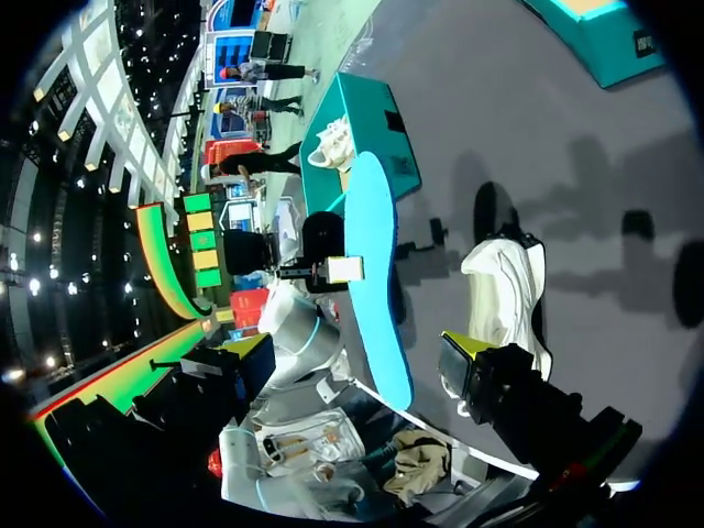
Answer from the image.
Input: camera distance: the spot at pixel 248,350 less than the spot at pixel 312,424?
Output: Yes.
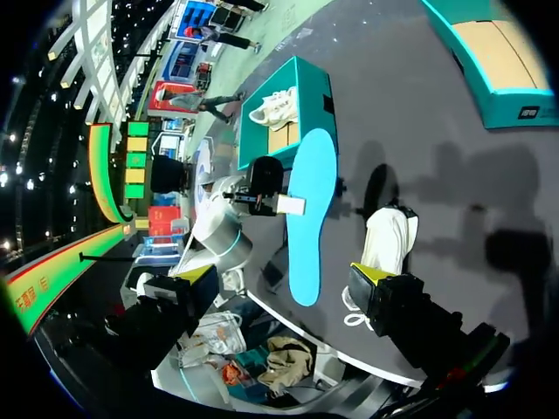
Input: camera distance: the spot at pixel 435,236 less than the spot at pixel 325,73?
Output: Yes.
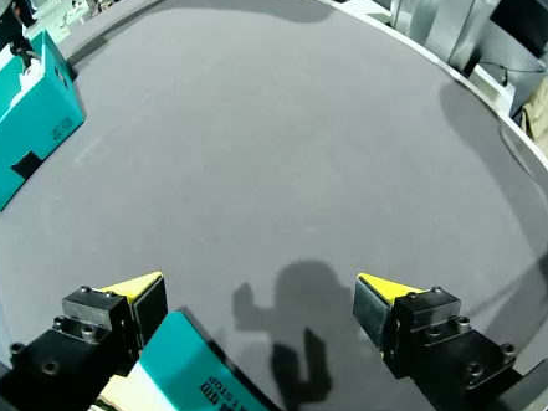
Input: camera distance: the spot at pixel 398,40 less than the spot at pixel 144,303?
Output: No.
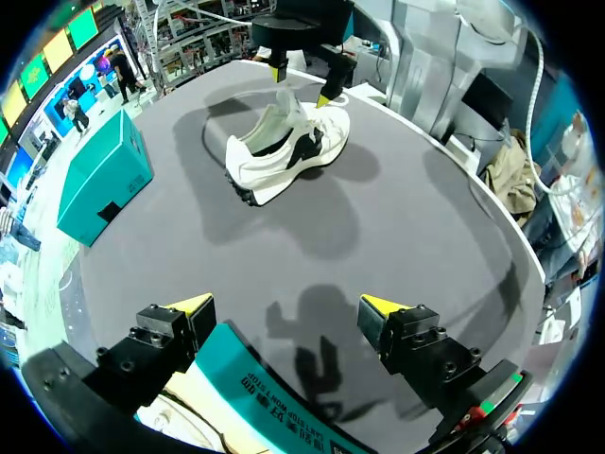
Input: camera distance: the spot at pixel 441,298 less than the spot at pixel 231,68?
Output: Yes.
